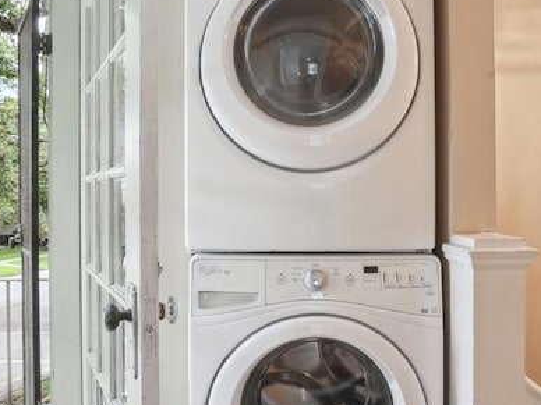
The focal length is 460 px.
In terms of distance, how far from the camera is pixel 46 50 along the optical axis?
166 cm

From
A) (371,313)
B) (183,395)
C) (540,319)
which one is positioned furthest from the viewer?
(540,319)

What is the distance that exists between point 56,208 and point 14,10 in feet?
3.97

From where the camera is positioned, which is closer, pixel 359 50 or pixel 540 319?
pixel 359 50

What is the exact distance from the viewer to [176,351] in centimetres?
168

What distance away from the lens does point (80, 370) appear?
1701 mm

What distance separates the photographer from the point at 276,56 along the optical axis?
1308 millimetres

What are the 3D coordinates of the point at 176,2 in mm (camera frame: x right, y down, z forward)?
(-352, -750, 1718)

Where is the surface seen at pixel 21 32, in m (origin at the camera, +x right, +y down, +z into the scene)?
(-0.96, -0.66, 1.77)

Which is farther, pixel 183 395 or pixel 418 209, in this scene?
pixel 183 395

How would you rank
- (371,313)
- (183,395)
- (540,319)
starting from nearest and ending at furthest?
(371,313) < (183,395) < (540,319)

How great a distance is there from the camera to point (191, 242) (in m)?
1.27

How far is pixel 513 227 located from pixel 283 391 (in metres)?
1.35

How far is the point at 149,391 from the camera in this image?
34.8 inches

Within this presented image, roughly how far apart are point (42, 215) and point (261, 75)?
119cm

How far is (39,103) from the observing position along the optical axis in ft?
5.42

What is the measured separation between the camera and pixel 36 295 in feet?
5.31

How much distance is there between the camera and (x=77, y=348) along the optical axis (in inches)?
67.3

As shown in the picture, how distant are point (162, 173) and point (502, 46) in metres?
1.58

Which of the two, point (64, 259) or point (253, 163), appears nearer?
point (253, 163)

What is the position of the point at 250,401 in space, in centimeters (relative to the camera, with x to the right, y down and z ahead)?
(-6, 55, 126)

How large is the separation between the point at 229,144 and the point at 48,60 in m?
0.92

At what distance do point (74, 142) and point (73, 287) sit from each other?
21.4 inches
